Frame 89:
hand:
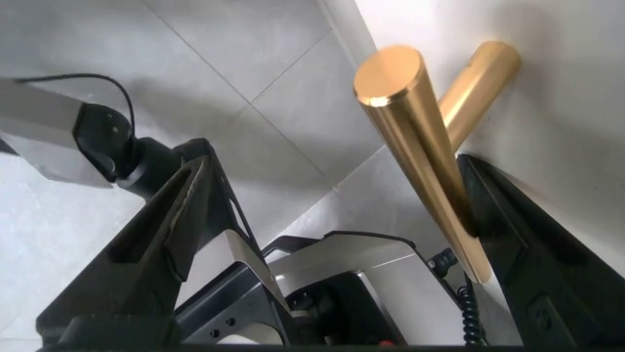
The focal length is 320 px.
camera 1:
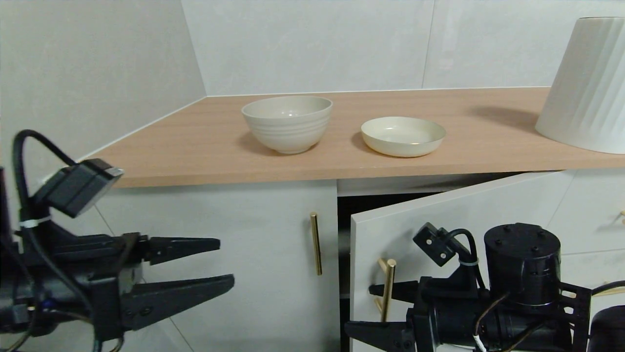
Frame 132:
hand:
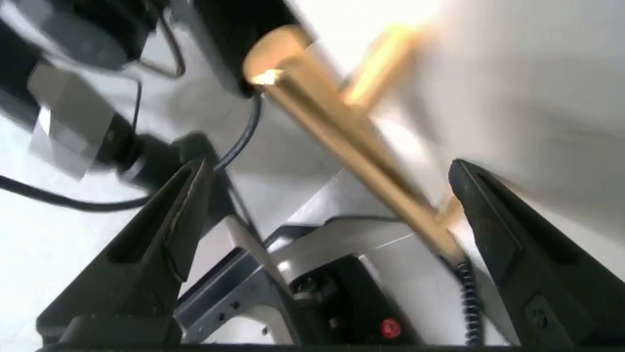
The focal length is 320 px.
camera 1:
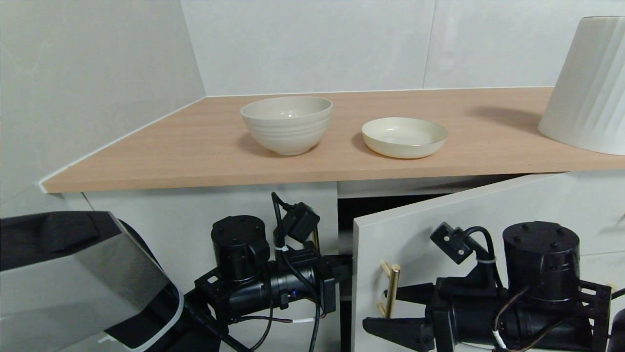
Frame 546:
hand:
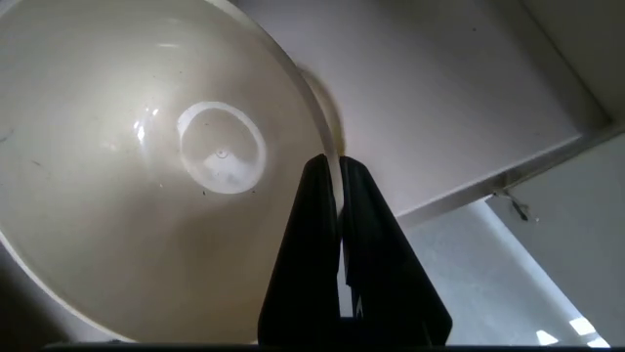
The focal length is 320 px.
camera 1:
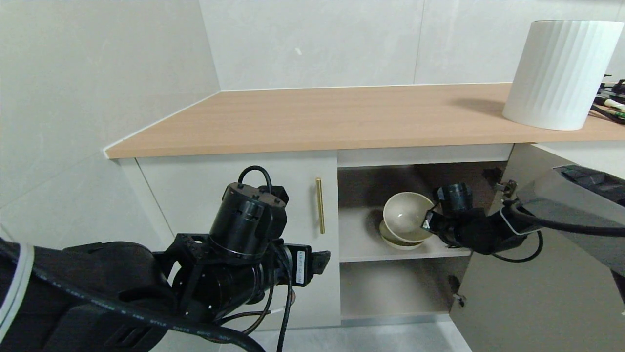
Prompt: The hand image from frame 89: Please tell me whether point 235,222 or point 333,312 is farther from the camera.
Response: point 333,312

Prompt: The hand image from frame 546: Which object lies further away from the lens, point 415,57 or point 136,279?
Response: point 415,57

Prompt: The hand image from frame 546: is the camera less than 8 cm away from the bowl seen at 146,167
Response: No

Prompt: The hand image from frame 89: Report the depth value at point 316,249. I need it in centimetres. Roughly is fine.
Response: 61

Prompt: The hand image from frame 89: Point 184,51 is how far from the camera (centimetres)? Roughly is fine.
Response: 56

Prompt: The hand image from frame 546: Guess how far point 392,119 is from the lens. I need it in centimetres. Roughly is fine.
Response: 21

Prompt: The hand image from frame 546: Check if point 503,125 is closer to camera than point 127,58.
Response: No

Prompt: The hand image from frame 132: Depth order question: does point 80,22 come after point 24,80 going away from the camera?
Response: No

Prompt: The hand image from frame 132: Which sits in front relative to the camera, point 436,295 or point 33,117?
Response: point 33,117

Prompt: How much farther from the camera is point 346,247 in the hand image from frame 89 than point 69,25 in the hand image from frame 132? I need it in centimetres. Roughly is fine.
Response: 38

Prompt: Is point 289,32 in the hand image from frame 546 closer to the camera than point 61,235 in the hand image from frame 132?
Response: Yes

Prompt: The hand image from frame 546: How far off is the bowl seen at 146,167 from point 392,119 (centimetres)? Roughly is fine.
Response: 16

